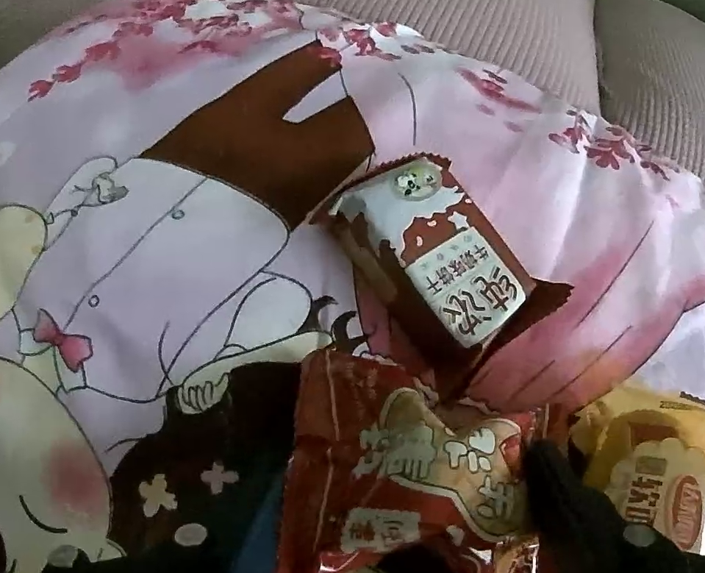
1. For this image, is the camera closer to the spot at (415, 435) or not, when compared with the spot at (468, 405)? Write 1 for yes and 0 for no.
1
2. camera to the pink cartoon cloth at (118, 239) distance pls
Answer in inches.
5.8 inches
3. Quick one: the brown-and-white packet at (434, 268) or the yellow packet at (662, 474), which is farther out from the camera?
The brown-and-white packet
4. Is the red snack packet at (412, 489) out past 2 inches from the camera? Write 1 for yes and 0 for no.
1
